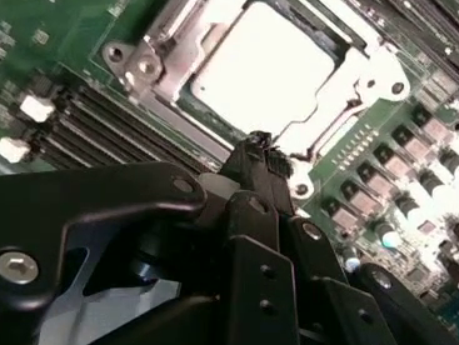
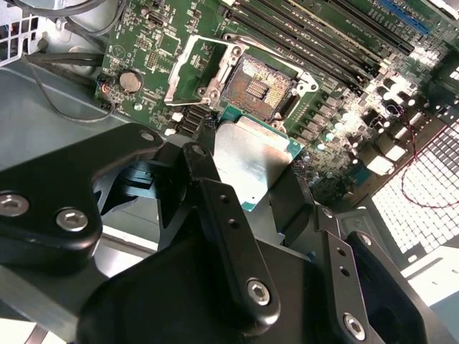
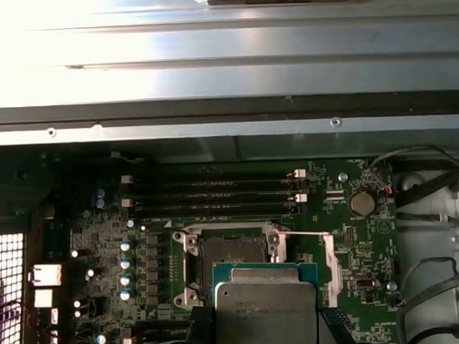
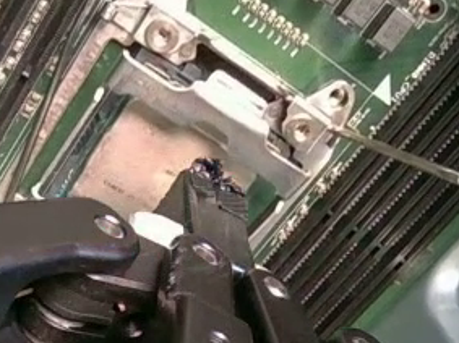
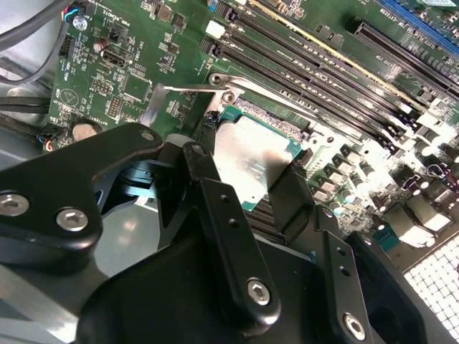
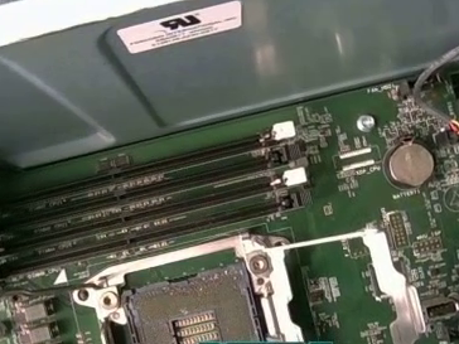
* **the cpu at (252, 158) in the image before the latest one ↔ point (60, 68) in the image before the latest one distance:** 141 mm.
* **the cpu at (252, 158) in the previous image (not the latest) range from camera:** 155 mm.
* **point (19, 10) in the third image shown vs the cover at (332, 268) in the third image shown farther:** Point (19, 10) in the third image shown.
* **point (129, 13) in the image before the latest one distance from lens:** 166 mm.
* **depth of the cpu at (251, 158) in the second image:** 146 mm.
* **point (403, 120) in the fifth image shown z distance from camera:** 194 mm.
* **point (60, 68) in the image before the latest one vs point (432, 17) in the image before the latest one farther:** Point (60, 68) in the image before the latest one.
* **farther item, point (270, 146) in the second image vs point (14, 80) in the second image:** Point (14, 80) in the second image.
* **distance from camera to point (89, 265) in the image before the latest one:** 66 mm.
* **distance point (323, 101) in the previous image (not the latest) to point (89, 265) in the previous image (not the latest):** 173 mm.
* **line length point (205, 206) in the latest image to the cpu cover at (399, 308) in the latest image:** 100 mm.
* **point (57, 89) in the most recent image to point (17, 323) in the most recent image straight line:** 131 mm.
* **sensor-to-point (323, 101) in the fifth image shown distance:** 192 mm.
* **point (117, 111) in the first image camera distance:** 195 mm.
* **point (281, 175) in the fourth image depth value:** 173 mm.
